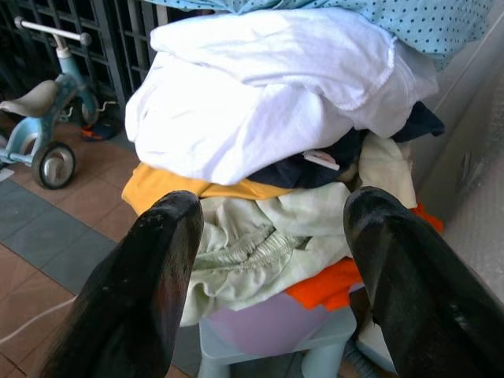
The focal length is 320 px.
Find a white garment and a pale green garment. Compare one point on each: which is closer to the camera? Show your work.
White garment: at (260, 94), depth ≈ 23.5 cm
Pale green garment: at (260, 252), depth ≈ 29.1 cm
Comparison: 23.5 < 29.1
Answer: white garment
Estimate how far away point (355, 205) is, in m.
0.095
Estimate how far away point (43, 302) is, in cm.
88.5
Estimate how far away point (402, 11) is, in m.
0.220
